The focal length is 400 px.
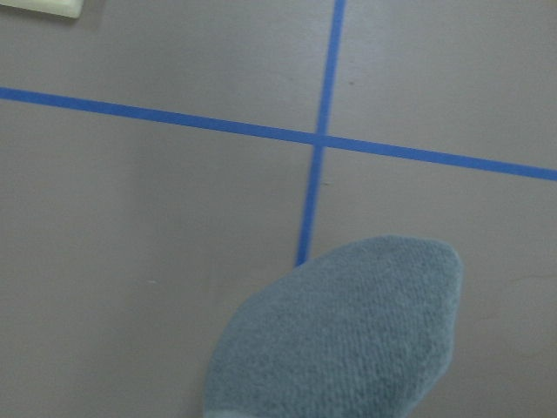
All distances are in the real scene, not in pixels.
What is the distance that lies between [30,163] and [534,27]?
476 millimetres

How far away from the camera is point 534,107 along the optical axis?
0.37m

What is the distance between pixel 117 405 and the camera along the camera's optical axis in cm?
31.9

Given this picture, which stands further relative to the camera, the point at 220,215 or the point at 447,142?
the point at 447,142

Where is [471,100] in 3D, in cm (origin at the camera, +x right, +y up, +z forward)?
(17.6, 9.9, 37.0)

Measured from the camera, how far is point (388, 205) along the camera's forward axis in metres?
0.35

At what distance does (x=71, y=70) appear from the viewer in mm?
349

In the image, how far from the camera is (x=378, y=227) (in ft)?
1.15

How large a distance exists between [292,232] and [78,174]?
18.7cm

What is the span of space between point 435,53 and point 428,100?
0.05 meters

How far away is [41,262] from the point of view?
32.8 centimetres

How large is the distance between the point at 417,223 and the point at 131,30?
11.99 inches

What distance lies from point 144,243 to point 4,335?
0.428 feet

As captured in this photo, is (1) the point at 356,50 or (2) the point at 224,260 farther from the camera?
(1) the point at 356,50

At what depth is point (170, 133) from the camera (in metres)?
0.35

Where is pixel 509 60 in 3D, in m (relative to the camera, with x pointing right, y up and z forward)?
(0.216, 0.139, 0.378)

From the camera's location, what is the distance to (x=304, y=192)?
0.35m

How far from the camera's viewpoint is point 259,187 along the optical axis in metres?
0.35

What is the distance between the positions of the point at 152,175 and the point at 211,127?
2.55 inches

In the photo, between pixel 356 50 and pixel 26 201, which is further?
pixel 356 50

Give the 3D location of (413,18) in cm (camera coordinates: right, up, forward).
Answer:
(12.6, 17.7, 37.6)
